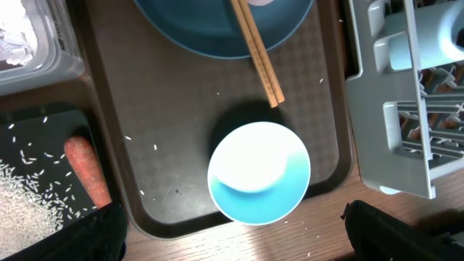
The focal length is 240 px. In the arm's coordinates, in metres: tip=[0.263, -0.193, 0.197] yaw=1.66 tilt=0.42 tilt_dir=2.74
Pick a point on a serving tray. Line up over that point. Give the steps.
Serving tray: at (181, 130)
Where the gripper would land: (199, 143)
Error right in the image ≈ -0.021 m
Error up in the image ≈ 0.016 m
Image right, in the arm's axes = (cos(yaw), sin(yaw)) = (cos(1.66), sin(1.66)) = (-0.089, 0.996)
Image up, in the arm's axes = (-sin(yaw), cos(yaw)) = (-0.996, -0.089)
Move = error right × image right + error up × image up = -0.021 × (-0.089, 0.996) + 0.016 × (-0.996, -0.089) = (-0.014, -0.022) m
Target = tip + move = (0.263, -0.193) + (-0.014, -0.022) = (0.249, -0.215) m
Length of the move = √((-0.014)² + (-0.022)²) = 0.026 m
Lined up before the move (within 0.02 m)? 0.026 ≥ 0.02, so no
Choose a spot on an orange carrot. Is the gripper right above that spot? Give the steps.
Orange carrot: at (86, 170)
Where the gripper would land: (199, 143)
Error right in the image ≈ -0.122 m
Error up in the image ≈ -0.024 m
Image right, in the arm's axes = (cos(yaw), sin(yaw)) = (cos(1.66), sin(1.66)) = (-0.089, 0.996)
Image up, in the arm's axes = (-sin(yaw), cos(yaw)) = (-0.996, -0.089)
Move = error right × image right + error up × image up = -0.122 × (-0.089, 0.996) + (-0.024) × (-0.996, -0.089) = (0.035, -0.119) m
Target = tip + move = (0.263, -0.193) + (0.035, -0.119) = (0.298, -0.312) m
Length of the move = √(0.035² + (-0.119)²) = 0.124 m
Lined up (within 0.02 m)? 0.124 ≥ 0.02, so no
